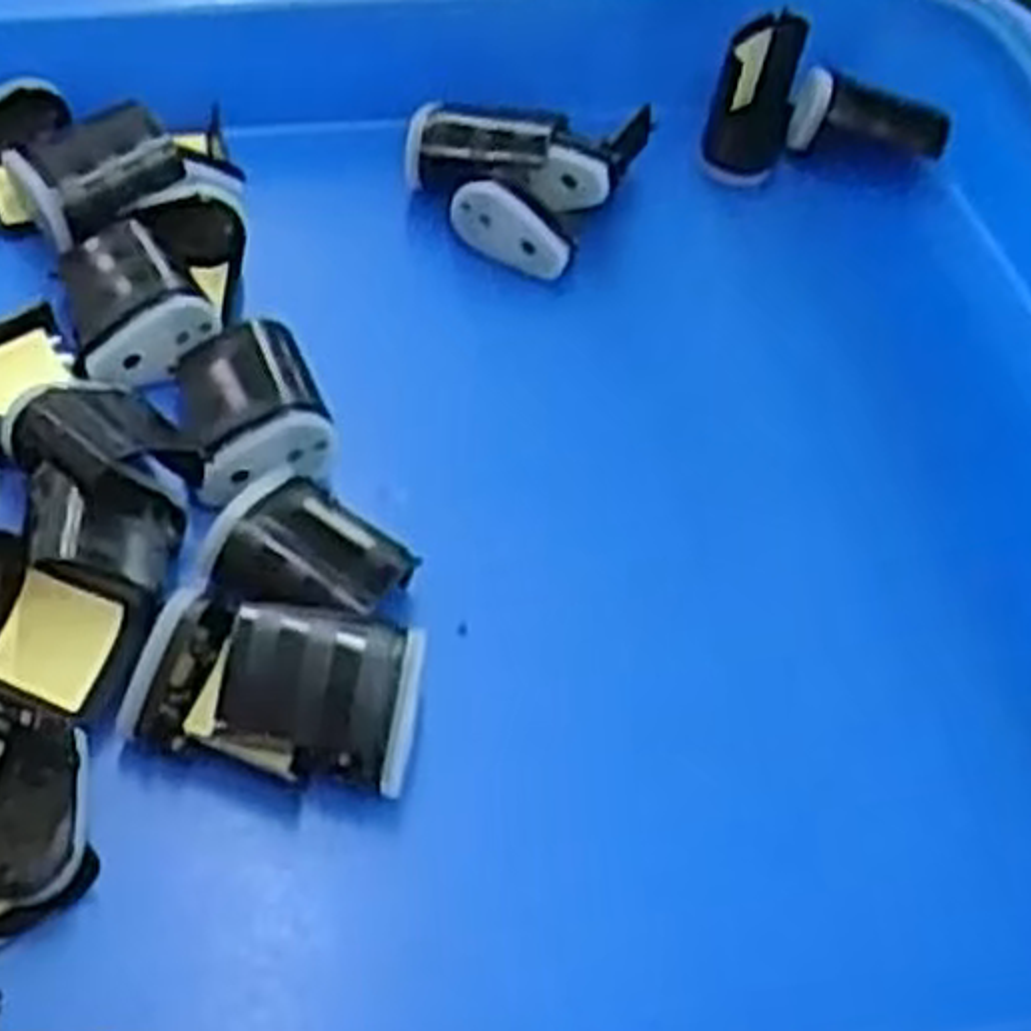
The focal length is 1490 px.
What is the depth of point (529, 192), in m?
0.403
